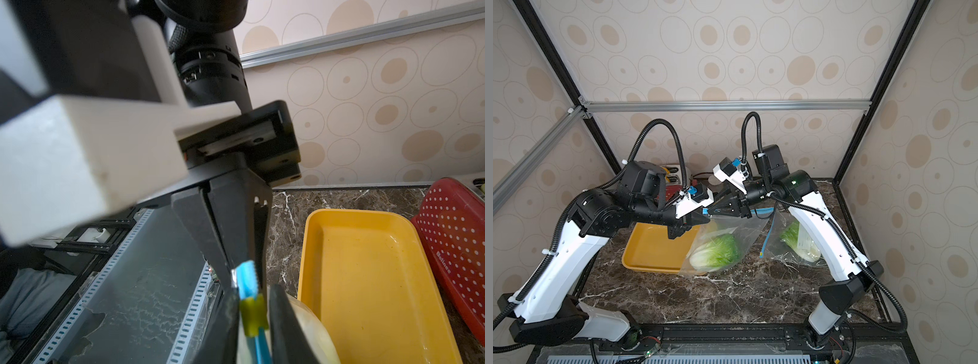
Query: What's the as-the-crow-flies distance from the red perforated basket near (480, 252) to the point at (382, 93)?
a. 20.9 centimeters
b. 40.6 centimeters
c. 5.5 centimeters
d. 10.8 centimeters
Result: b.
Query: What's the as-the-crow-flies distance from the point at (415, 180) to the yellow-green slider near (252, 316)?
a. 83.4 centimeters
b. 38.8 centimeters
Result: a.
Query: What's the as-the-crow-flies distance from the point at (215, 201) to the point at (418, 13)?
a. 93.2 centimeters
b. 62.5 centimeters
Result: b.
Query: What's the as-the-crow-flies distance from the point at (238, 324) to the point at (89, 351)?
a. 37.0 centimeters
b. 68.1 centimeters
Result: b.
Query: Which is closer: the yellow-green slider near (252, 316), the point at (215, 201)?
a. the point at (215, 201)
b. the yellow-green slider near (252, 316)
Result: b.
